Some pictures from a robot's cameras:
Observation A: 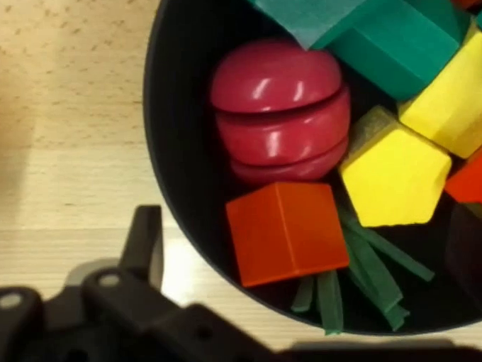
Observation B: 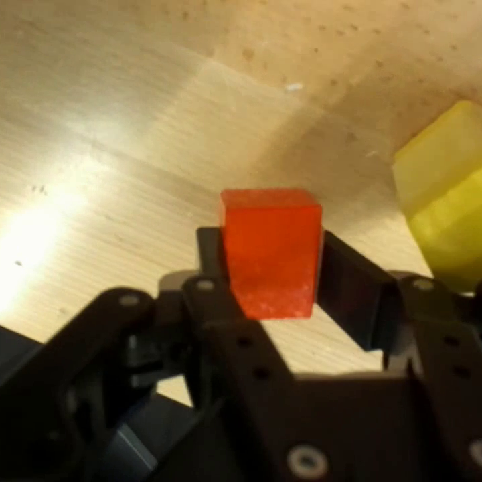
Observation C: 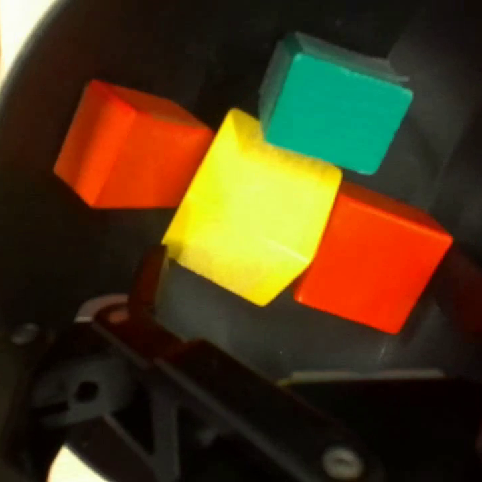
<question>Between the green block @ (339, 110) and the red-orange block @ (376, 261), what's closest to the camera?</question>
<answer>the green block</answer>
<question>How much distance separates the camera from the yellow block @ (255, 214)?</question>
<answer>approx. 14.6 cm</answer>
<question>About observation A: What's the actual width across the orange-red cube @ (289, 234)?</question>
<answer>approx. 4.1 cm</answer>
